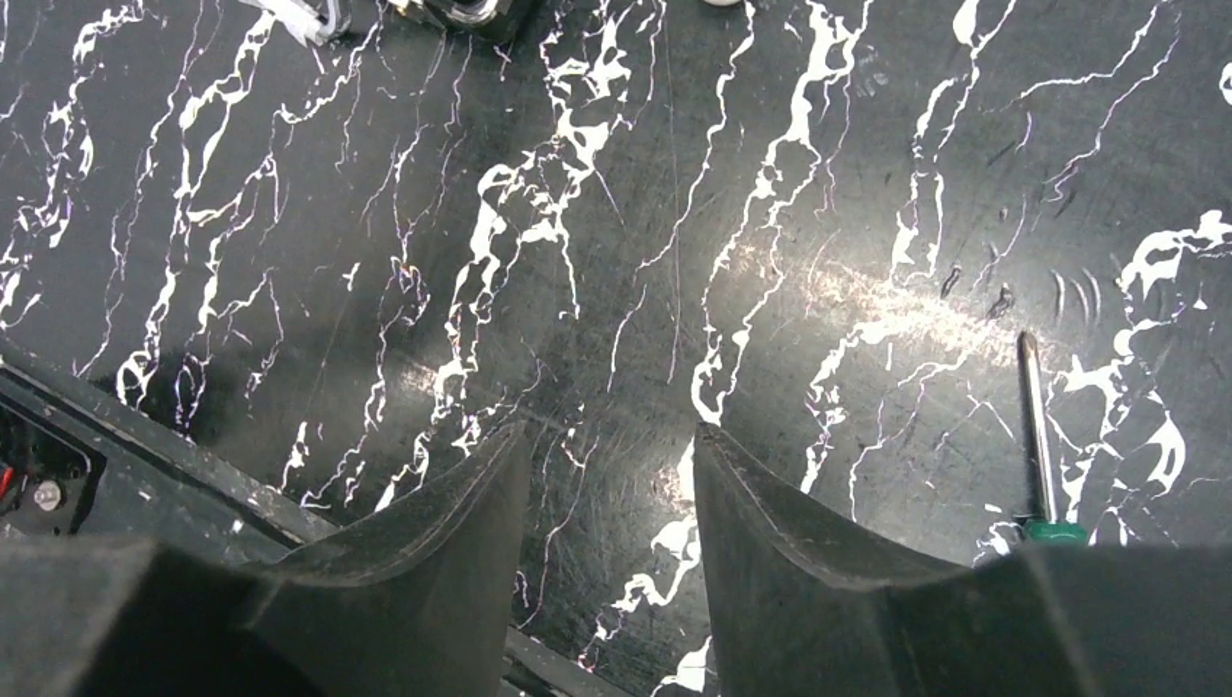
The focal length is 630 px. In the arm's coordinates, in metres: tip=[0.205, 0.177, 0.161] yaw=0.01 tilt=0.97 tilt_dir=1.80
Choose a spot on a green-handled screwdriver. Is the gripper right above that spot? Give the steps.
Green-handled screwdriver: at (1039, 434)
Spot straight below the gripper: (707, 414)
Gap right in the picture ≈ 0.134 m
Gap up in the picture ≈ -0.008 m
Picture right, in the arm's axes = (cos(yaw), sin(yaw)) = (cos(0.01), sin(0.01)) = (1.000, 0.010)
Picture up, in the arm's axes = (-sin(yaw), cos(yaw)) = (-0.010, 1.000)
Move = gap right * picture right + gap up * picture up = 0.134 * (1.000, 0.010) + (-0.008) * (-0.010, 1.000) = (0.134, -0.007) m
Target = tip + move = (0.205, 0.177) + (0.134, -0.007) = (0.339, 0.170) m
Length of the move = sqrt(0.134^2 + (-0.007)^2) = 0.134 m
Lined up (within 0.02 m)? 0.134 >= 0.02, so no
